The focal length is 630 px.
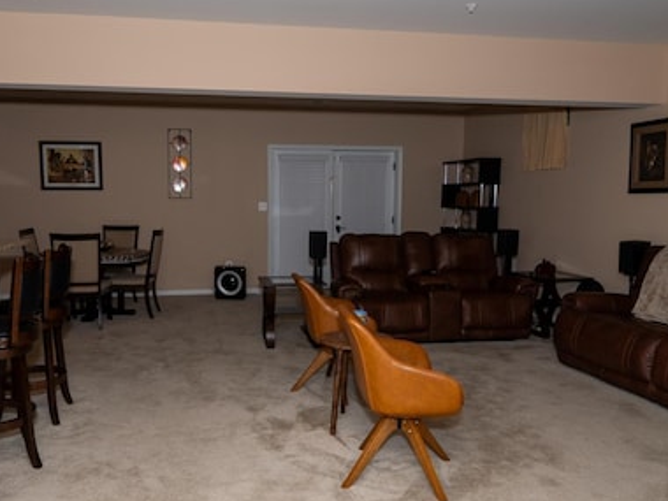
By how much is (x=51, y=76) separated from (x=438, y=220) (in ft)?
20.0

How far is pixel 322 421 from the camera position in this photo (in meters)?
3.76

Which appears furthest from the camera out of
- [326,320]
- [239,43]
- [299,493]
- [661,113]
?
[661,113]

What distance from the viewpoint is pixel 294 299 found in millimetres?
6113

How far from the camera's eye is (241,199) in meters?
8.32

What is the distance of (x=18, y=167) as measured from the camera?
7.49 m

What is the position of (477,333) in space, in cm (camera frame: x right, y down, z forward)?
(126, 74, 579)

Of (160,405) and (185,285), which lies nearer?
(160,405)

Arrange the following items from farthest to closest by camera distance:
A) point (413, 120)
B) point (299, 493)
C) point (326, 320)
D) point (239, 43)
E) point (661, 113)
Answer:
point (413, 120) > point (661, 113) > point (239, 43) > point (326, 320) > point (299, 493)

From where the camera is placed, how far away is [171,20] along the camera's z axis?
4407 mm

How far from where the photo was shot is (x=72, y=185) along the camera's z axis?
25.3 ft

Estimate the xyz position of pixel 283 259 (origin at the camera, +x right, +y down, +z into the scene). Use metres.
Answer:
(-0.71, 0.12, 8.60)

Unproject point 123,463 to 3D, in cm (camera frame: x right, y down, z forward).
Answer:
(-107, 109, 305)

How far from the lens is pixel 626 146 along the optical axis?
20.2 feet

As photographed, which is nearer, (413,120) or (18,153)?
(18,153)

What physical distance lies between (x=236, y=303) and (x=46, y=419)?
162 inches

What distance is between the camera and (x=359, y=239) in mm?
6167

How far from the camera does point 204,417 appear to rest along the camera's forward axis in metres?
3.75

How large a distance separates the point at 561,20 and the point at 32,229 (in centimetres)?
568

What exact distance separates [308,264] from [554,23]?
4547mm

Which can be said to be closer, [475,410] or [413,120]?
[475,410]

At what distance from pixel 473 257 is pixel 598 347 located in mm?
1902

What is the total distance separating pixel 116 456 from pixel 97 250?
327cm
